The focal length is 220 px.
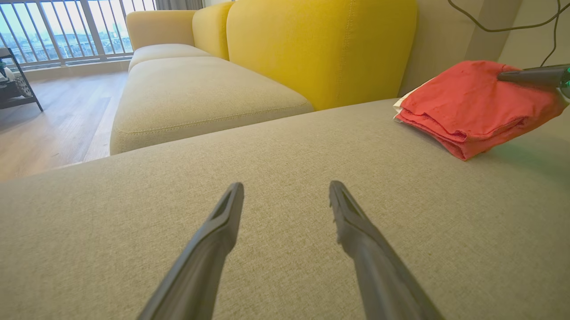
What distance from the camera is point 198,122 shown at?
1.749ft

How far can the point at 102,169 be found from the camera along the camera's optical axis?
0.277 metres

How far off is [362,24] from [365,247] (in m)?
0.683

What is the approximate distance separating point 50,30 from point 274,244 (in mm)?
4212

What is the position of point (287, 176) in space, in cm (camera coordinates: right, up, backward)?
(0.3, -0.8, -25.2)

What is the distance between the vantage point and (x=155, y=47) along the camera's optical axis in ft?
6.262

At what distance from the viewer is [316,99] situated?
0.727 meters

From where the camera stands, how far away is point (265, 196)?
0.225m

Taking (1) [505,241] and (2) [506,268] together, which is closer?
(2) [506,268]

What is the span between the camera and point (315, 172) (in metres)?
0.260

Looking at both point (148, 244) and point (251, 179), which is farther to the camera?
point (251, 179)

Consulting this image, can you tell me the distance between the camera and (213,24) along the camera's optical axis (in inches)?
61.64

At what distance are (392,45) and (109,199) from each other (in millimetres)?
781

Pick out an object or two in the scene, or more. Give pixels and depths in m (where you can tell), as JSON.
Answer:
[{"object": "black cable", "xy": [503, 30]}, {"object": "yellow backrest", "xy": [320, 45], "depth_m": 0.651}, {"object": "garment", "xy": [472, 107], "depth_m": 0.295}]

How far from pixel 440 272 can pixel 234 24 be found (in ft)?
4.900

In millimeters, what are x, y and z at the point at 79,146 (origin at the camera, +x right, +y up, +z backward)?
(-1121, 123, -1145)

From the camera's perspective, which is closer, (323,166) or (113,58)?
(323,166)

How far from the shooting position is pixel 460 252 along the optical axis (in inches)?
7.09
